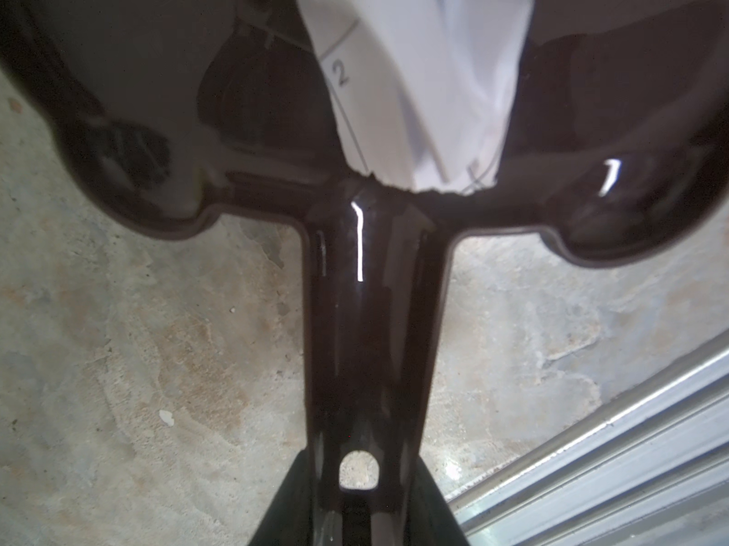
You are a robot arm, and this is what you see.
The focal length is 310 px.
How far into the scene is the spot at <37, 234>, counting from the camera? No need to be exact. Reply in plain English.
From the viewpoint of this photo, the spot at <37, 234> is 10 cm away.
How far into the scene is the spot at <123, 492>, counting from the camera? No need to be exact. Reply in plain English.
From the lens, the spot at <123, 492> is about 16 cm away.
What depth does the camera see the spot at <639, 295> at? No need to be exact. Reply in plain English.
In this image, the depth of the spot at <639, 295> is roughly 10 cm.
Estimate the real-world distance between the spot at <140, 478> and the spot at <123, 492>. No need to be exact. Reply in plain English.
The direct distance between the spot at <140, 478> and the spot at <123, 492> works out to 2 cm.
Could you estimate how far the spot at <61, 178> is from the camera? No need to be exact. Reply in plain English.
The camera is separated from the spot at <61, 178> by 10 cm.
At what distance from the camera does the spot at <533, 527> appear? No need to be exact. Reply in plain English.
The distance between the lens and the spot at <533, 527> is 14 cm.
